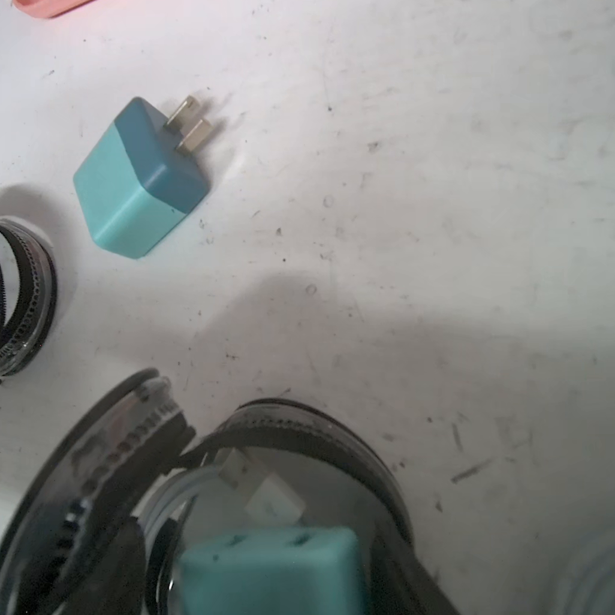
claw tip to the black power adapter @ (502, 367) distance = Black power adapter not found
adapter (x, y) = (271, 600)
